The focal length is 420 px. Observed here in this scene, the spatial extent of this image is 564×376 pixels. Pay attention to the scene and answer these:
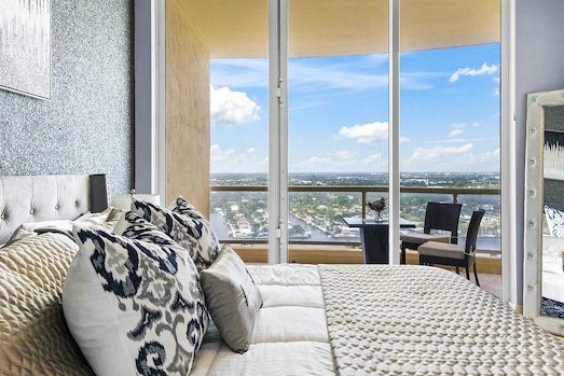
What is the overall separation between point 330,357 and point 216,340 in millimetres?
365

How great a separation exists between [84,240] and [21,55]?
1308 mm

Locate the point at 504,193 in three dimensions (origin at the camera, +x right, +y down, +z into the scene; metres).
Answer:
(1.86, 0.05, 3.46)

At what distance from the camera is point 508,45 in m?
3.44

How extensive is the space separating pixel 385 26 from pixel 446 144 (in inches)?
43.8

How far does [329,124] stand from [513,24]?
1.72m

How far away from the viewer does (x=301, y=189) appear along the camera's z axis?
11.7ft

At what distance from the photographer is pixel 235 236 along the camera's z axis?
3603mm

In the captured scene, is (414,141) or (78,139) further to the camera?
(414,141)

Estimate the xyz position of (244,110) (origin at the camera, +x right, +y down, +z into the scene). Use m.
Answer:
(-0.31, -0.65, 3.56)

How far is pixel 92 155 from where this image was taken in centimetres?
268

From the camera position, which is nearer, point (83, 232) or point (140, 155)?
point (83, 232)

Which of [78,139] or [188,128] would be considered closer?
[78,139]

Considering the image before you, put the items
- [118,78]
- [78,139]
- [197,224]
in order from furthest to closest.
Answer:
[118,78] → [78,139] → [197,224]

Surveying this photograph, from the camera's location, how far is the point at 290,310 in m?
1.59

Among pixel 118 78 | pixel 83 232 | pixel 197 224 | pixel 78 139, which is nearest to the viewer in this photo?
pixel 83 232

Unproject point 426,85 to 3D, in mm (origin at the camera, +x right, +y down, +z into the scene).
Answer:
(1203, -852, 3464)

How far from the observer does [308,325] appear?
1.42m

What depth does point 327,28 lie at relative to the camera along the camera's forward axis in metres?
3.51

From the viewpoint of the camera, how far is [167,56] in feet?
11.7

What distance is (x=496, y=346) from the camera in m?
1.19

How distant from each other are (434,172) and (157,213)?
2.62 m

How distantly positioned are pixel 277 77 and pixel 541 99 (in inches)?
81.9
